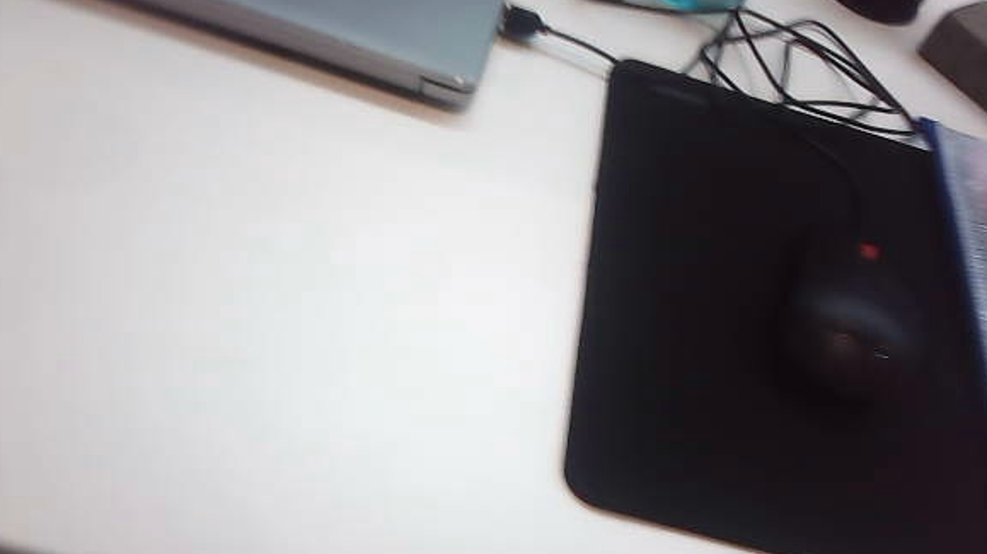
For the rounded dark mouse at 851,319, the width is 60 mm.
